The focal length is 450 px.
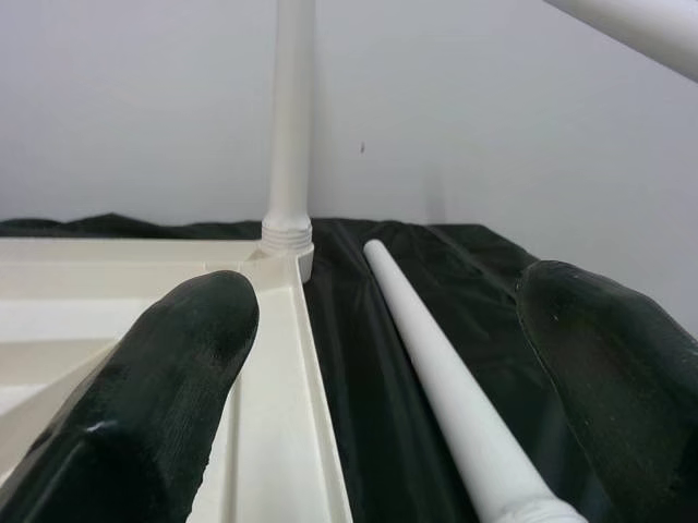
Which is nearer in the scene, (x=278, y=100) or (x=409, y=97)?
(x=278, y=100)

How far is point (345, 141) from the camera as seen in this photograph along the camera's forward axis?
1.786 ft

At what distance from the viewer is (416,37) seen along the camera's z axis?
0.51 meters

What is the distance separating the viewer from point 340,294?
15.60 inches

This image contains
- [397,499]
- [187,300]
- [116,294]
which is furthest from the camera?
[116,294]

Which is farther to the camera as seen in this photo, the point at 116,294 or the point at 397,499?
the point at 116,294

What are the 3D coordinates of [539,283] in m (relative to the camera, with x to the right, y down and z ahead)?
(0.039, 0.005, 0.092)

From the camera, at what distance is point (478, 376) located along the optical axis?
0.31 m

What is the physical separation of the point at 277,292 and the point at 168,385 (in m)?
0.32

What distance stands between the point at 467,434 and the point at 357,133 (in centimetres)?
40.1

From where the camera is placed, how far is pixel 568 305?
81 millimetres

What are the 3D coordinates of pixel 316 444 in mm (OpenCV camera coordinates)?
(-18, 92, 224)

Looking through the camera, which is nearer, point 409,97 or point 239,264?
point 239,264

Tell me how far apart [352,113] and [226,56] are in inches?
6.09

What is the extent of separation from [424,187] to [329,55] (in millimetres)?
209

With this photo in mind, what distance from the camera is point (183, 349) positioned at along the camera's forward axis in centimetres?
6.8

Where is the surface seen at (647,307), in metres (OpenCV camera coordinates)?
(0.047, 0.007, 0.071)

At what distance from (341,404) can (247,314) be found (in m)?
0.20

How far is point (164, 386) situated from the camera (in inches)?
2.39

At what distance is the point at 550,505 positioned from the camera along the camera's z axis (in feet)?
0.60

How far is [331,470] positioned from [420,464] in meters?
0.05

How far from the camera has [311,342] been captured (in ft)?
0.97

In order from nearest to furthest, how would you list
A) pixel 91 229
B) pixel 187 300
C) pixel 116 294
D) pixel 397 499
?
pixel 187 300 → pixel 397 499 → pixel 116 294 → pixel 91 229
